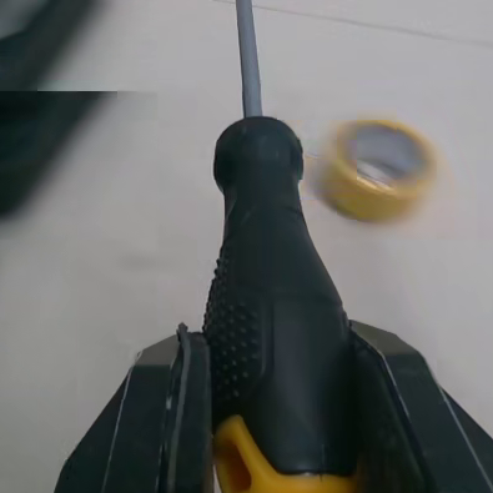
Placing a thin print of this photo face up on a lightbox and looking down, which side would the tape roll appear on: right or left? right
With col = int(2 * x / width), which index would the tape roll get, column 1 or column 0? column 1
